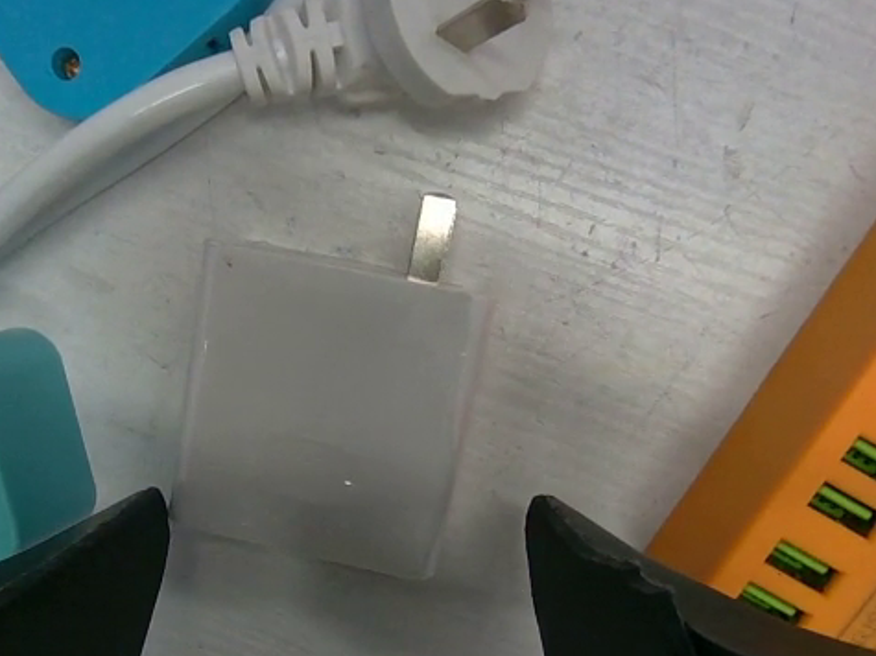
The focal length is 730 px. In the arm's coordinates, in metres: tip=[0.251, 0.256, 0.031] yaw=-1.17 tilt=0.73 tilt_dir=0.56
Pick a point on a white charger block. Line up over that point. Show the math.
White charger block: at (331, 384)
Going straight down, the gripper lands at: (344, 513)
Error right in the image ≈ -0.001 m
Error up in the image ≈ 0.029 m
Image right, in the arm's axes = (cos(yaw), sin(yaw)) = (cos(-1.17), sin(-1.17)) = (0.390, -0.921)
Image up, in the arm's axes = (-sin(yaw), cos(yaw)) = (0.921, 0.390)
Move = error right × image right + error up × image up = -0.001 × (0.390, -0.921) + 0.029 × (0.921, 0.390) = (0.026, 0.012) m
Goal = tip + move = (0.251, 0.256) + (0.026, 0.012) = (0.277, 0.268) m
Distance to move = √(0.026² + 0.012²) = 0.029 m
Already lined up (within 0.02 m)? 0.029 ≥ 0.02, so no
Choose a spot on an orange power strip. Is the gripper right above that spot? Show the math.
Orange power strip: at (823, 515)
Going straight down, the gripper lands at: (344, 513)
Error right in the image ≈ 0.087 m
Error up in the image ≈ 0.008 m
Image right, in the arm's axes = (cos(yaw), sin(yaw)) = (cos(-1.17), sin(-1.17)) = (0.390, -0.921)
Image up, in the arm's axes = (-sin(yaw), cos(yaw)) = (0.921, 0.390)
Move = error right × image right + error up × image up = 0.087 × (0.390, -0.921) + 0.008 × (0.921, 0.390) = (0.041, -0.077) m
Goal = tip + move = (0.251, 0.256) + (0.041, -0.077) = (0.292, 0.179) m
Distance to move = √(0.041² + (-0.077)²) = 0.087 m
Lined up (within 0.02 m)? 0.087 ≥ 0.02, so no
